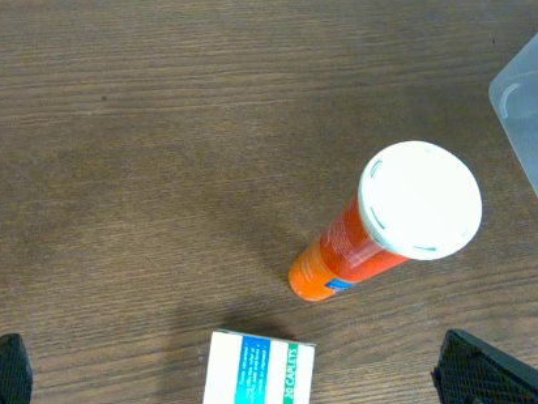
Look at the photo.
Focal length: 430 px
The jaws are nearer to one of the box seen at (257, 387) and the white cap, namely the white cap.
